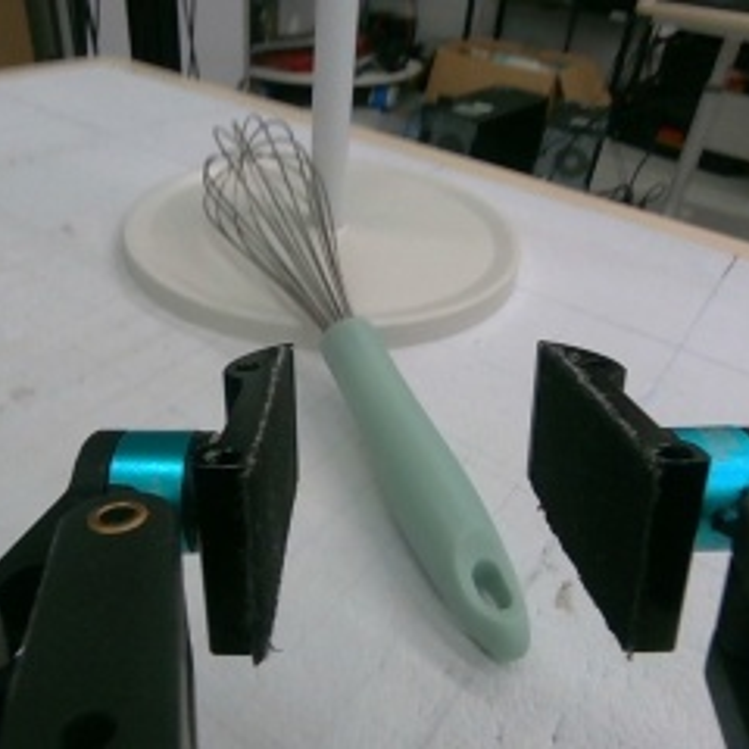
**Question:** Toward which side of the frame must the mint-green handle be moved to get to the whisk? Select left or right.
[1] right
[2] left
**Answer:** 2

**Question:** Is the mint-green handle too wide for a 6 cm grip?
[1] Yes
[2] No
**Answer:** 2

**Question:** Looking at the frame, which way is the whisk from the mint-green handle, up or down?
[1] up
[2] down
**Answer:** 1

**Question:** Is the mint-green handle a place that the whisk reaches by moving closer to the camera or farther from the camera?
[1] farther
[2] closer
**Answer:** 2

